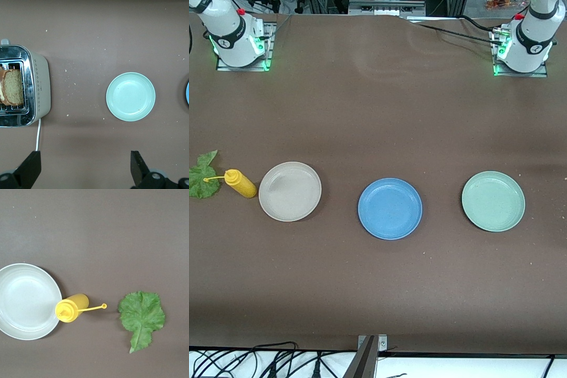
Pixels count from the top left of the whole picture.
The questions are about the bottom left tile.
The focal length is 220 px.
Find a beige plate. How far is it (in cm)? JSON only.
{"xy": [18, 300], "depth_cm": 57.9}
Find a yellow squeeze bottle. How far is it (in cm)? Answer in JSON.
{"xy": [71, 308], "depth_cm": 42.9}
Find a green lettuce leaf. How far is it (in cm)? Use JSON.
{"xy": [142, 314], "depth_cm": 57.1}
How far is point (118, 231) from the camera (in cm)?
54.9
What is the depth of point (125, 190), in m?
0.532
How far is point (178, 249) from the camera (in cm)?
55.5
